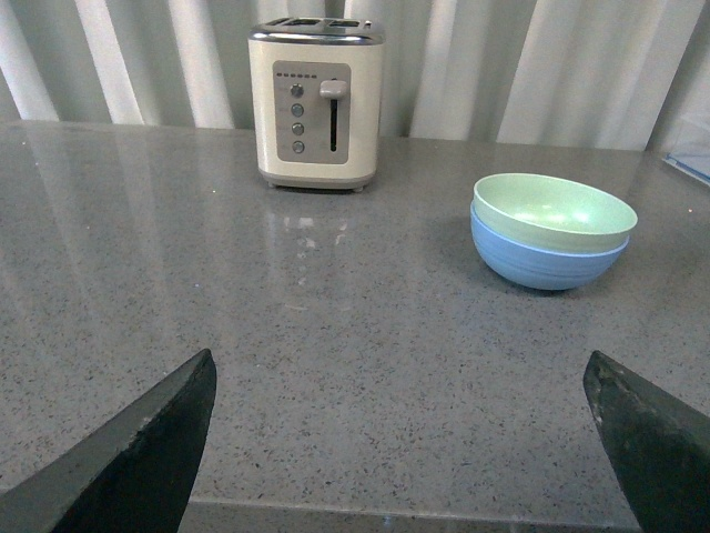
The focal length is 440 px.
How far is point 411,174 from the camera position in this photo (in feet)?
2.110

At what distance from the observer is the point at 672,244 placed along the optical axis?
1.580 feet

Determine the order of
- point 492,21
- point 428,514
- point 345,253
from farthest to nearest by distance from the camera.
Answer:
point 492,21 → point 345,253 → point 428,514

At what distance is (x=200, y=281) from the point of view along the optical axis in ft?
1.268

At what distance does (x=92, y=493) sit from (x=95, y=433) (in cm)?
1.3

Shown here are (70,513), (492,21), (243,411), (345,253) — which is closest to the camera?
(70,513)

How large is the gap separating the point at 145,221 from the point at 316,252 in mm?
201

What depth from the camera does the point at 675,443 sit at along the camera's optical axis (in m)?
0.075

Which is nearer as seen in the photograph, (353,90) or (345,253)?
(345,253)

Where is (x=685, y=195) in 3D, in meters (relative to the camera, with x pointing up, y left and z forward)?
(0.109, -0.465, 0.617)

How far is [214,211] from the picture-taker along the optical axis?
51.2cm

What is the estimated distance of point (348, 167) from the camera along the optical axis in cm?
52.3

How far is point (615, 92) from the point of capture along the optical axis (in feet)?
2.447

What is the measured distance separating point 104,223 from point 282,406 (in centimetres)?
33.3

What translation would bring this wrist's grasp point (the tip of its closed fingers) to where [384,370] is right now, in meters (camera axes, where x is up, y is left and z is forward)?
(-0.045, -0.011, 0.200)

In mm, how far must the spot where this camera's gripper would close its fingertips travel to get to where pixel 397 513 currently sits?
153

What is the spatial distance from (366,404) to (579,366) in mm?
156

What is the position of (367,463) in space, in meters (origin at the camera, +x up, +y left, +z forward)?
(-0.104, -0.007, 0.240)

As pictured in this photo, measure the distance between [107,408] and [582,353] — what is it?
32.3 centimetres

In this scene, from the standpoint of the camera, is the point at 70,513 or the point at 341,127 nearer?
the point at 70,513

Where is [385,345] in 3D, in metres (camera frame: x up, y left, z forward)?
(-0.053, -0.022, 0.323)

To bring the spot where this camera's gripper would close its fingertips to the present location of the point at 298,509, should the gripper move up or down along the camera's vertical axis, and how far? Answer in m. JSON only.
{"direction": "down", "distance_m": 0.096}

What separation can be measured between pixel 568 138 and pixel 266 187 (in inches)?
21.77

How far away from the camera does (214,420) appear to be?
0.261m

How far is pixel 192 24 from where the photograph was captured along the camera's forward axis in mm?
704

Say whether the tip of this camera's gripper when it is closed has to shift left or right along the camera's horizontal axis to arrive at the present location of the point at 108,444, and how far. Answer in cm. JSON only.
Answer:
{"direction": "left", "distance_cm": 4.7}

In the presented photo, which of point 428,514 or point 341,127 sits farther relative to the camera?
point 341,127
